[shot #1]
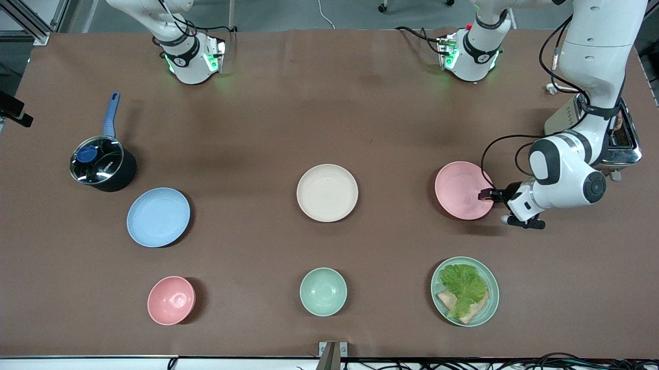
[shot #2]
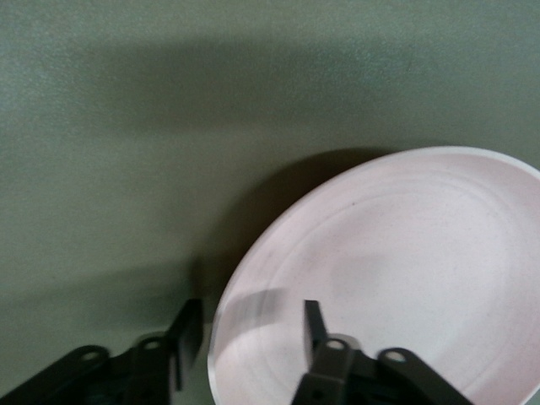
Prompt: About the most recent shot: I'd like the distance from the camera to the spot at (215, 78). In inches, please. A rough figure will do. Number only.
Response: 5

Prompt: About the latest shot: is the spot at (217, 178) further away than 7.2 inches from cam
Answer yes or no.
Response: No

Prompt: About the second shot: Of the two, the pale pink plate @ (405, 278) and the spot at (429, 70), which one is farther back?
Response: pale pink plate @ (405, 278)

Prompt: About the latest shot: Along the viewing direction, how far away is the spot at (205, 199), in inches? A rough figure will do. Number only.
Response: 6

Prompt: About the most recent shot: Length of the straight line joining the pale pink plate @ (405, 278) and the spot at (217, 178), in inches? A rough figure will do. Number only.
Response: 4

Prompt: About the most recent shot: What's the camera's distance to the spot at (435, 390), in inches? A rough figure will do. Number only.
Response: 4

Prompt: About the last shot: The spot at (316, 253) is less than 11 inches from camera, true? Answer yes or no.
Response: Yes

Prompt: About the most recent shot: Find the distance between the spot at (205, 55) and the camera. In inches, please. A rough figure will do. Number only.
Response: 5

